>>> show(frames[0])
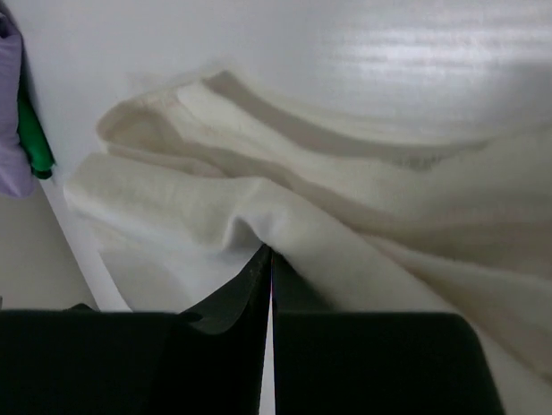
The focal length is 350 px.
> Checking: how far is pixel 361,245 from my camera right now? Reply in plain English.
In this image, the depth of pixel 361,245 is roughly 11.7 centimetres.
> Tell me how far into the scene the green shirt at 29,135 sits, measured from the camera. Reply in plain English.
The distance from the camera to the green shirt at 29,135 is 40.0 centimetres.
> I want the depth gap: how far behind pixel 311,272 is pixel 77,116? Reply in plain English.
How much farther pixel 77,116 is than pixel 311,272 from the camera: 18.1 centimetres.
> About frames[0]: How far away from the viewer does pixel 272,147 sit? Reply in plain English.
Pixel 272,147 sits 14.3 centimetres from the camera.
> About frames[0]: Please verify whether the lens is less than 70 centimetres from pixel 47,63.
yes
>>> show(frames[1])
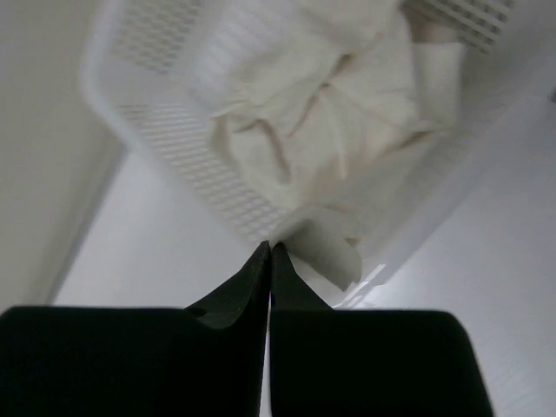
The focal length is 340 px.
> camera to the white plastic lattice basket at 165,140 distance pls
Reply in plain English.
The white plastic lattice basket at 165,140 appears at a camera distance of 33.2 centimetres.
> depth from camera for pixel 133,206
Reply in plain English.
Relative to the camera, pixel 133,206 sits at a depth of 48.3 centimetres.
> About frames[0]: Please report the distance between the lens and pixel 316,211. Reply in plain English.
Pixel 316,211 has a depth from the camera of 12.6 centimetres.
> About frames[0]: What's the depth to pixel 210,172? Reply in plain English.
The photo places pixel 210,172 at a depth of 17.3 centimetres.
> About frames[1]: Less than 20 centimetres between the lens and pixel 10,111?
no
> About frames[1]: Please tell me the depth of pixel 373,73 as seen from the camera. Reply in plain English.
The photo places pixel 373,73 at a depth of 24.6 centimetres.
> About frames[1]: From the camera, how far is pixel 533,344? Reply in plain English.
The distance from the camera to pixel 533,344 is 28.4 centimetres.
